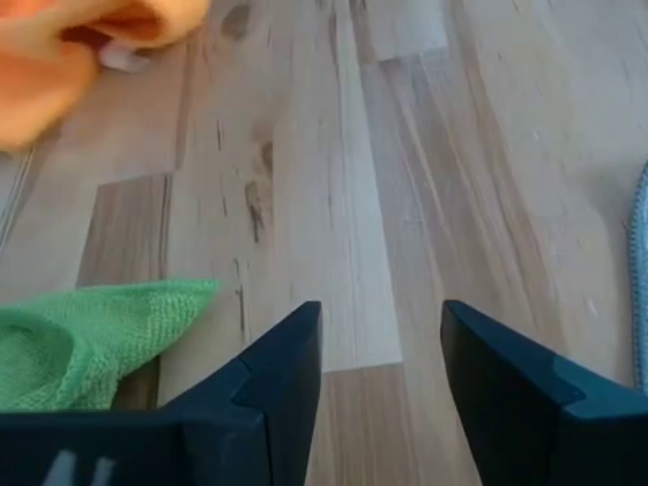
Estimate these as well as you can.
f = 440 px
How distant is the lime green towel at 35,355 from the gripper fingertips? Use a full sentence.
The lime green towel at 35,355 is located 0.124 m from the end effector's fingertips.
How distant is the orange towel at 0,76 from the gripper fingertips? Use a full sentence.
The orange towel at 0,76 is located 0.239 m from the end effector's fingertips.
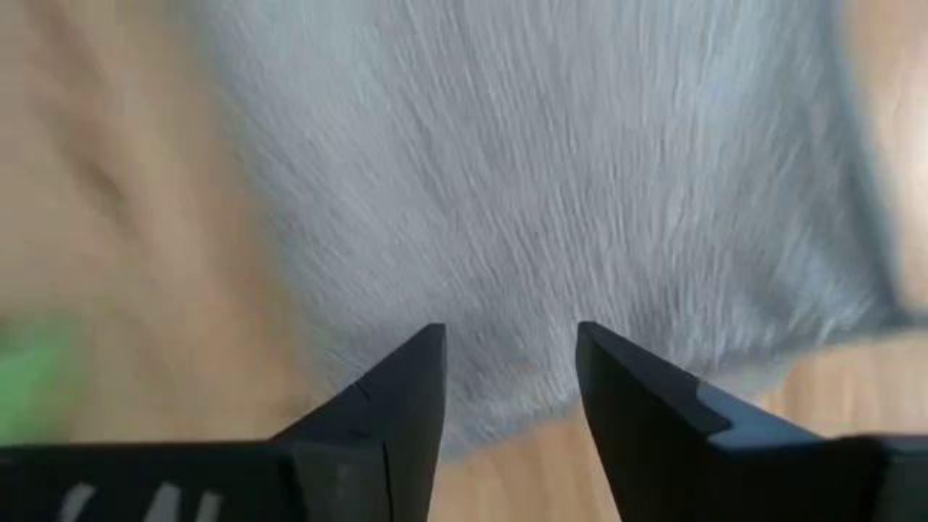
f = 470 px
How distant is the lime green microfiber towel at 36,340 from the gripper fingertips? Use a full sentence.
The lime green microfiber towel at 36,340 is located 0.119 m from the end effector's fingertips.
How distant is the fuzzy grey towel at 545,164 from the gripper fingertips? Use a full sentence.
The fuzzy grey towel at 545,164 is located 0.045 m from the end effector's fingertips.
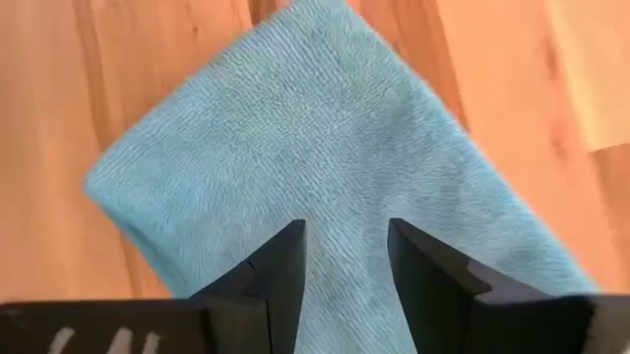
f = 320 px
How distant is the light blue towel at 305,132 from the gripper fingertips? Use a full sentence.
The light blue towel is located 0.054 m from the end effector's fingertips.
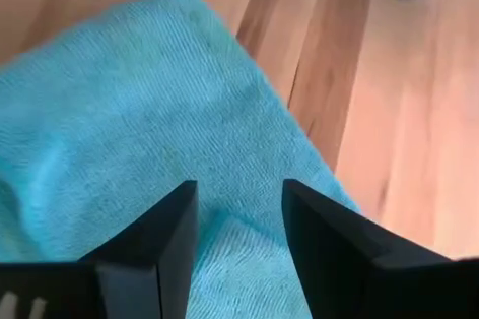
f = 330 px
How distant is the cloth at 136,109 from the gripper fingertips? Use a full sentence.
The cloth at 136,109 is located 0.081 m from the end effector's fingertips.
